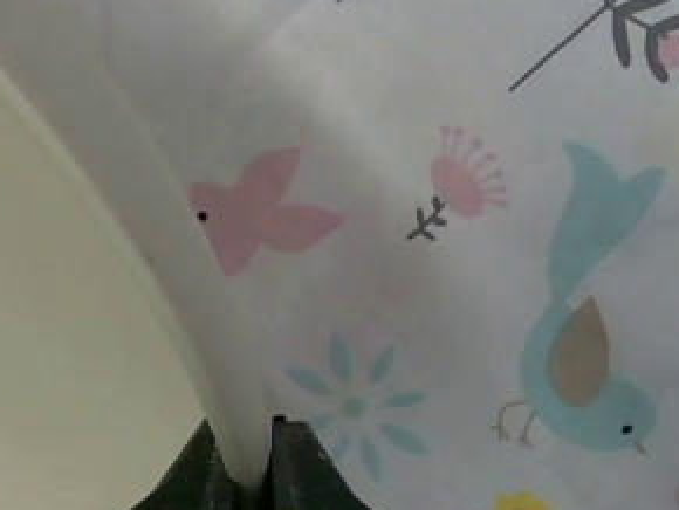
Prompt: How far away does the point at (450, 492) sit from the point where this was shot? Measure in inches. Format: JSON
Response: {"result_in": 9.9}

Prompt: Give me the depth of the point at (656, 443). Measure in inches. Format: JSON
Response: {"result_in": 9.6}

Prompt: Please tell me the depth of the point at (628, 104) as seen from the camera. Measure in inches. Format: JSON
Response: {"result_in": 9.1}

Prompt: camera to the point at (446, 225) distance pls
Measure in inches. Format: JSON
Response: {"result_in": 9.5}

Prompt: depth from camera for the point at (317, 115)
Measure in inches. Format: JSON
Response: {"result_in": 9.5}

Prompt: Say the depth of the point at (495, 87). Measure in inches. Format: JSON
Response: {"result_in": 9.2}

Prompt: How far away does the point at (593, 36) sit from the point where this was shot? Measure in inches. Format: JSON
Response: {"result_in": 9.1}

